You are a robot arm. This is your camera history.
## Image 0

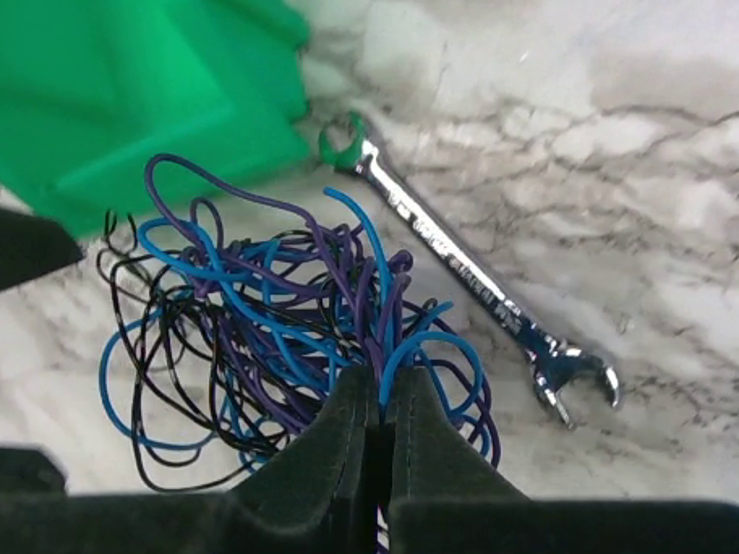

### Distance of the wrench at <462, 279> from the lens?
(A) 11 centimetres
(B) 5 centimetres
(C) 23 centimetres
C

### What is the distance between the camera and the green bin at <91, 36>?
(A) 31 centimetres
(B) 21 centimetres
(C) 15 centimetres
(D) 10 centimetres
A

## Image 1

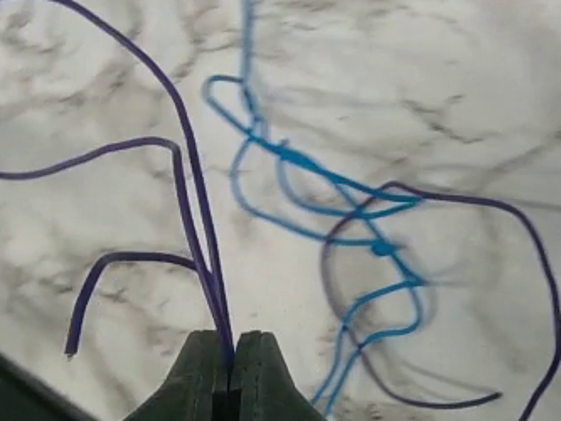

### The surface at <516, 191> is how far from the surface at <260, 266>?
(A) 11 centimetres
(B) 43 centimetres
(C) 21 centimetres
A

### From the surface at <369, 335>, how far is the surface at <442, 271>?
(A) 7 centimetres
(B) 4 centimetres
B

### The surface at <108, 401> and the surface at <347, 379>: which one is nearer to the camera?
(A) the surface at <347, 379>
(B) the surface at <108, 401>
A

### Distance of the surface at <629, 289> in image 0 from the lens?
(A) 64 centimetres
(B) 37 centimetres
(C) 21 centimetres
C

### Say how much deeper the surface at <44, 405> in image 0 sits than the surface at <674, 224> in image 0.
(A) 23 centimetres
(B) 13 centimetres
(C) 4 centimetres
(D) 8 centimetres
B

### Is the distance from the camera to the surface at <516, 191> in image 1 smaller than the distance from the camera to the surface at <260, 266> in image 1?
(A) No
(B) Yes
B

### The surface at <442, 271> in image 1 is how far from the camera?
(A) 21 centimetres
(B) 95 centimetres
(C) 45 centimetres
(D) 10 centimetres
A

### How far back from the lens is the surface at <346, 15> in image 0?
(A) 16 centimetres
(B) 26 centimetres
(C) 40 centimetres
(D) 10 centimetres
B

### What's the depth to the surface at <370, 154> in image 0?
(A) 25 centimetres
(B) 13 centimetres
A

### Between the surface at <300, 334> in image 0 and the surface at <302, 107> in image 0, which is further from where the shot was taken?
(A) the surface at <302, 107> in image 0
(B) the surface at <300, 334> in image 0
A

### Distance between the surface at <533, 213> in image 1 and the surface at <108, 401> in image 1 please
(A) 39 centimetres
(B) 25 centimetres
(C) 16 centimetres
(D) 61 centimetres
B

